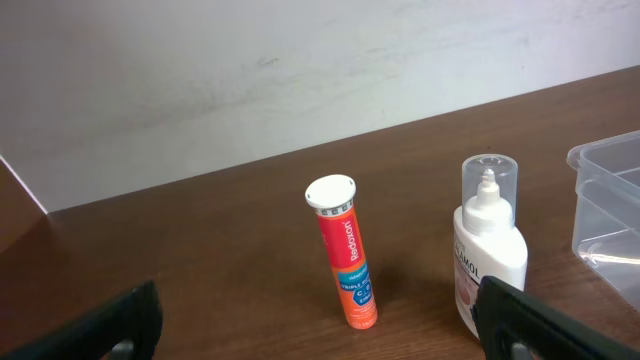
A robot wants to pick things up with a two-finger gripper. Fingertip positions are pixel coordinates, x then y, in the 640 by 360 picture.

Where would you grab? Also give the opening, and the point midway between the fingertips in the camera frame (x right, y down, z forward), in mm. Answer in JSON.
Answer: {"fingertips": [[445, 222], [528, 195]], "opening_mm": 58, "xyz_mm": [108, 18, 210]}

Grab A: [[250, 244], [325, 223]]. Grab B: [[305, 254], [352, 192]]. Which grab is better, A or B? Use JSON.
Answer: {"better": "B", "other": "finger_hits_object"}

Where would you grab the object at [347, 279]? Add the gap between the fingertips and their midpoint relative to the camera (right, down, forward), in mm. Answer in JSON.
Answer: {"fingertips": [[300, 232], [376, 212]], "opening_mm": 56, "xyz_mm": [12, 29, 230]}

